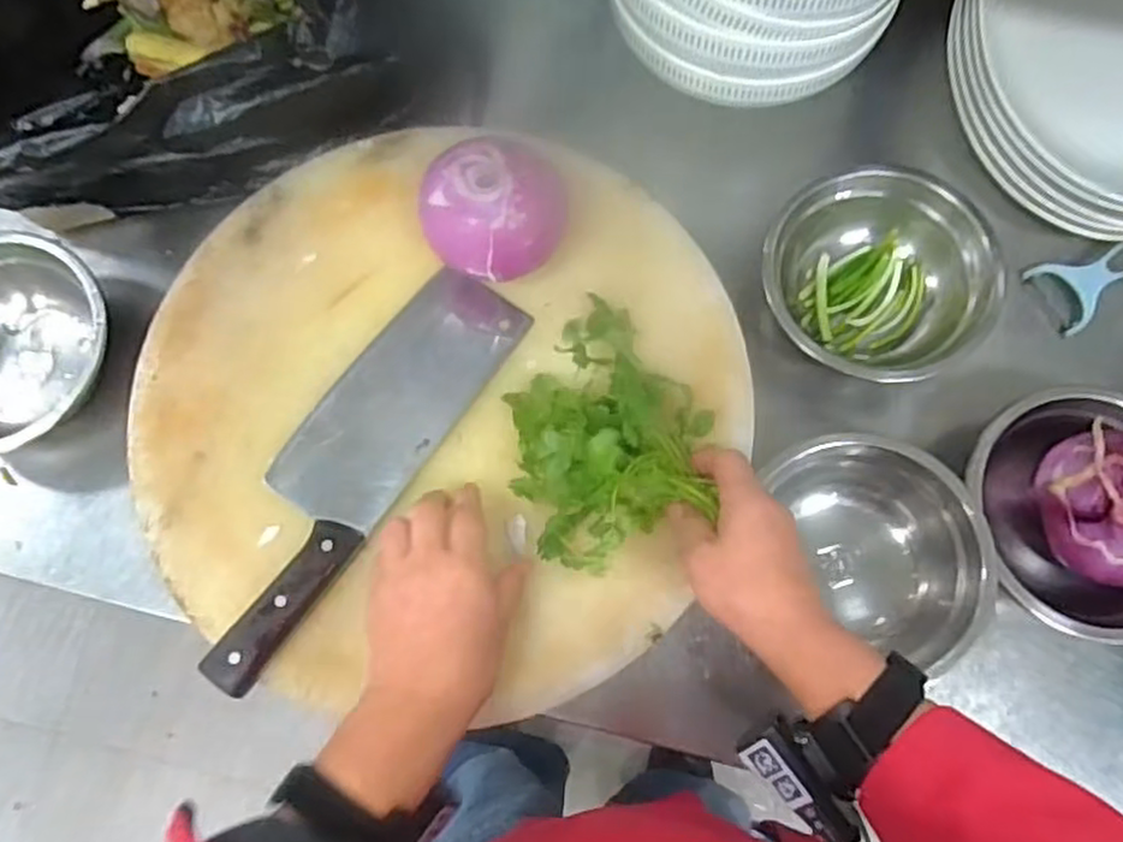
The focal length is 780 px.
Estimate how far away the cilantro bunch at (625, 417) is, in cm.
49.5
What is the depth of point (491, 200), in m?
0.490
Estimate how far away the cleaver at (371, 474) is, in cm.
51.6
